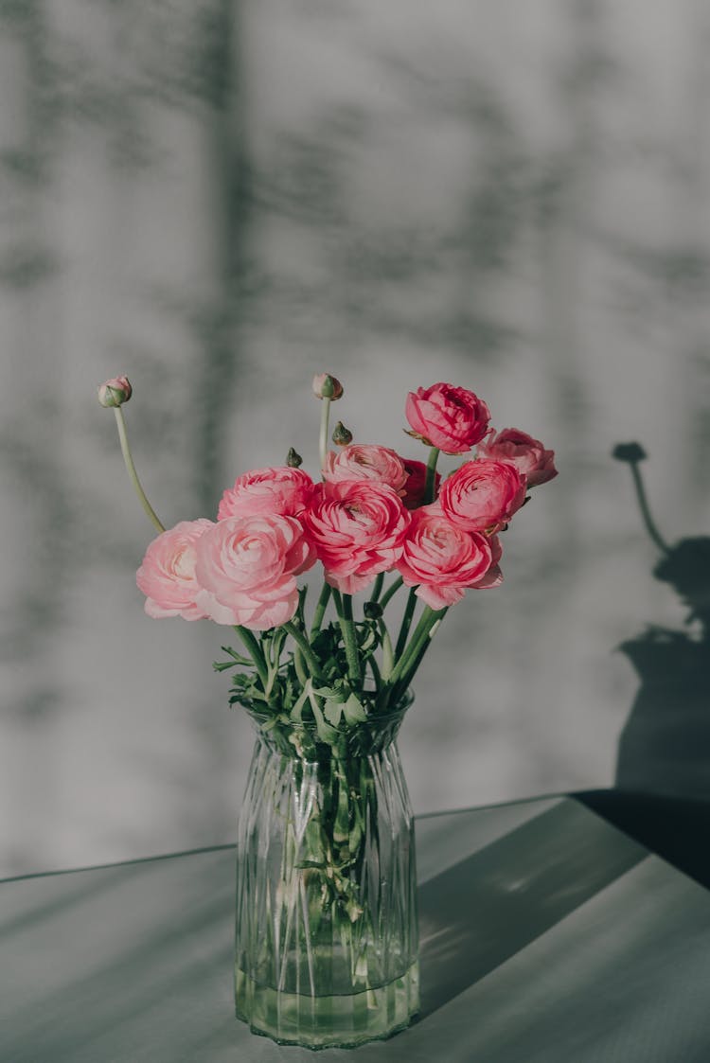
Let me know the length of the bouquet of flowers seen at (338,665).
~39.3 cm.

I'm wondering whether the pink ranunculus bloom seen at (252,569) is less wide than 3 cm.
No.

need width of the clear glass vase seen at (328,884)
~10.8 cm.

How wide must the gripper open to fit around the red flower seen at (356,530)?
~6.4 cm.

